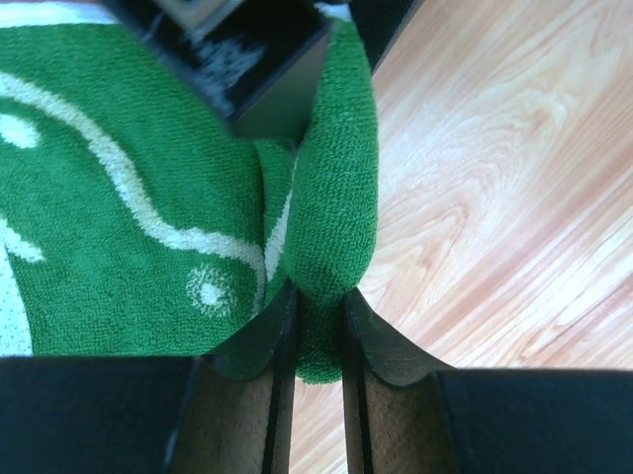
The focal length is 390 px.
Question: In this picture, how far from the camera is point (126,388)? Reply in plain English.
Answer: Point (126,388) is at a depth of 3.2 cm.

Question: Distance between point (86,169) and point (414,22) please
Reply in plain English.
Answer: A string stretched from point (86,169) to point (414,22) would measure 13.1 cm.

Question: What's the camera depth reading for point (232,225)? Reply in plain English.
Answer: In this image, the depth of point (232,225) is roughly 14.9 cm.

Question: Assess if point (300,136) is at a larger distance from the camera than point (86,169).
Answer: No

